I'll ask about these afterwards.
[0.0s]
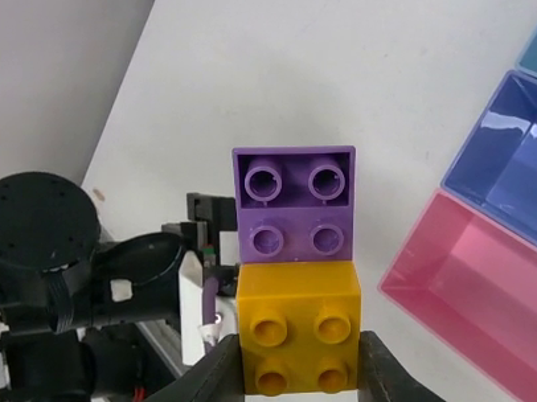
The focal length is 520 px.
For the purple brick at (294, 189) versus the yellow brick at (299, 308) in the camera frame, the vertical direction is up.
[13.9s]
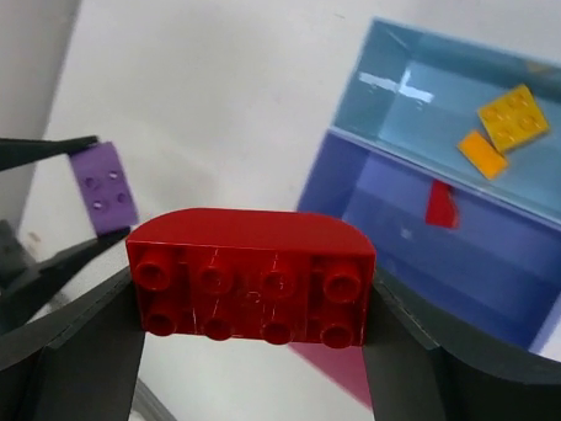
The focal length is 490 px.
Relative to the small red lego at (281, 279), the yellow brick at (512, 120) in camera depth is farther.
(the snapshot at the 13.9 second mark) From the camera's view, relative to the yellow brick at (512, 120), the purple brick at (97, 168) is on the left.
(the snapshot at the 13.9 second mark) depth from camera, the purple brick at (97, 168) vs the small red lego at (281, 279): farther
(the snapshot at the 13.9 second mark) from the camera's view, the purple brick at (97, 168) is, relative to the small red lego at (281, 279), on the left.
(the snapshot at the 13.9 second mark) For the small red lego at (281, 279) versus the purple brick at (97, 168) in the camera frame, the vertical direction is down.
